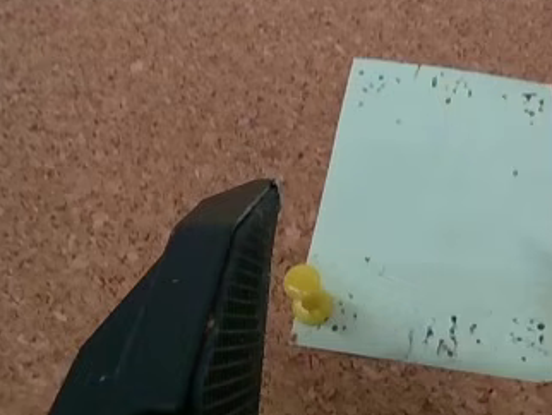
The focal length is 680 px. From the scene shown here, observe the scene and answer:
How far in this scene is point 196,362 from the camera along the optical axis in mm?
66

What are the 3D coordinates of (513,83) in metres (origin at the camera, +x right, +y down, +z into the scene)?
(0.061, -0.032, 0.164)

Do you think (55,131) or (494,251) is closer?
(494,251)

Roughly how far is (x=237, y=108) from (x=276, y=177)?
0.88 inches

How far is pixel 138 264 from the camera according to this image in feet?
0.468

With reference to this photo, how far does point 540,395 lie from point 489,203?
0.042 meters

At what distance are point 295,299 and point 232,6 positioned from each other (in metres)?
0.092

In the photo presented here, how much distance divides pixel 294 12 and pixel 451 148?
0.060m

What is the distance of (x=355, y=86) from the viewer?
166 millimetres

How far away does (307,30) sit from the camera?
0.581ft

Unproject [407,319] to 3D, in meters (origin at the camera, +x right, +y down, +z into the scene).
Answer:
(0.026, 0.022, 0.133)

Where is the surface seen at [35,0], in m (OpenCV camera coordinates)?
(-0.065, -0.056, 0.186)

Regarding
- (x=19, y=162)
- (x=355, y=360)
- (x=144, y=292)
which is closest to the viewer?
(x=144, y=292)

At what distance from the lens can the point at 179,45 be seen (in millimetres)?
176

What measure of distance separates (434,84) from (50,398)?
0.357 feet

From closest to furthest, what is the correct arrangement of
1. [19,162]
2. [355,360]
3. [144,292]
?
[144,292] → [355,360] → [19,162]

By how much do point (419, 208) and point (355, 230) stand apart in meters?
0.015

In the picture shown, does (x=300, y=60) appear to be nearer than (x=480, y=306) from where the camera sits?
No

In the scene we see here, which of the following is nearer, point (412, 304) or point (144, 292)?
point (144, 292)

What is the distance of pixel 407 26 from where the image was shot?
17.7 centimetres

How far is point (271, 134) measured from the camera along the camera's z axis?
0.159 meters

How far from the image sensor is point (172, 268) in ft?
0.250

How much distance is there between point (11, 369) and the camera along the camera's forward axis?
13.3 cm
